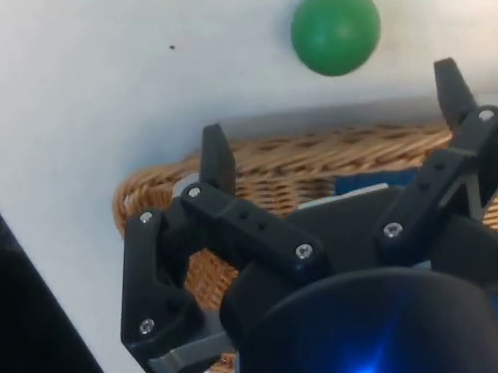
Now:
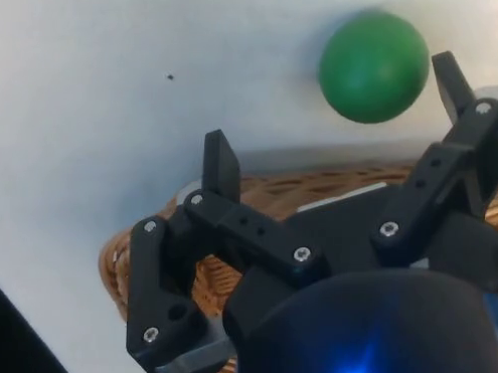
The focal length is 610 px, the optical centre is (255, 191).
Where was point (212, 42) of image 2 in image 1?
[205, 13]
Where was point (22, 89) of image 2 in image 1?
[51, 59]
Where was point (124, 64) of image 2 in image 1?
[134, 35]
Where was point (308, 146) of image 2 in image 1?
[290, 109]
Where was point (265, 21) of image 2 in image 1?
out of view
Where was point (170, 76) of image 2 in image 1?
[172, 45]
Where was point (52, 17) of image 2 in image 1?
out of view
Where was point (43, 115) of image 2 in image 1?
[68, 82]
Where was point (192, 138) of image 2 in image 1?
[191, 103]
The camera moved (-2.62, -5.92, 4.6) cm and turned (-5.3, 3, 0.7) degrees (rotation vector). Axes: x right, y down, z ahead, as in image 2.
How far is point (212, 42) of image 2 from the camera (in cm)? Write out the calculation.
Match in image 1: (205, 13)
Lens distortion: small
With the camera's turn undone = (205, 13) rotated by (5.3, -3, -0.7) degrees = (168, -51)
Parallax in y = -51 - 42 = -93 px
Pixels from centre = -51 - 191 = -242 px
Depth = (focal length * move down - pixels from centre * move ahead) / parallax = (610 * (-5.92) - (-242) * 4.6) / (-93) = (-3611.2 - (-1113.2)) / (-93) = -2498 / (-93) = 26.9 cm
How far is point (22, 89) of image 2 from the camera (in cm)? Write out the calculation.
Match in image 1: (51, 59)
Lens distortion: small
With the camera's turn undone = (51, 59) rotated by (5.3, -3, -0.7) degrees = (7, -2)
Parallax in y = -2 - 89 = -91 px
Pixels from centre = -2 - 191 = -193 px
Depth = (focal length * move down - pixels from centre * move ahead) / parallax = (610 * (-5.92) - (-193) * 4.6) / (-91) = (-3611.2 - (-887.8)) / (-91) = -2723.4 / (-91) = 29.9 cm
